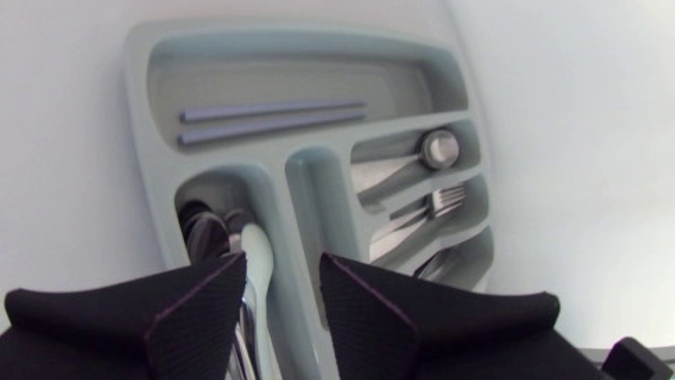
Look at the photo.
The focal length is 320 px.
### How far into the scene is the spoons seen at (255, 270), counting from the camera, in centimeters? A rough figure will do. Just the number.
19

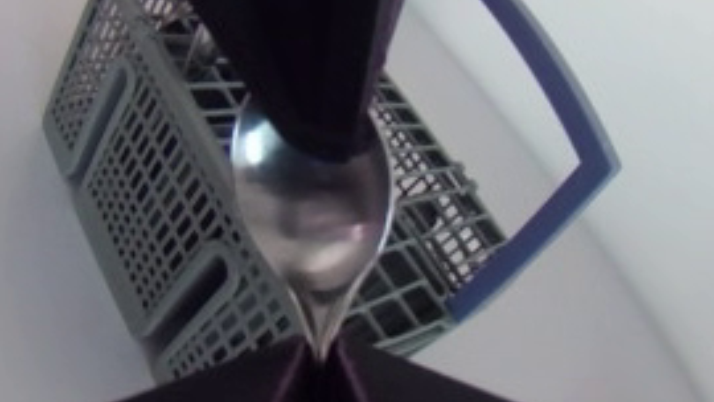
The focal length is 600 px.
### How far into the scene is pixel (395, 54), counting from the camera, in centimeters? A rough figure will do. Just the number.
68

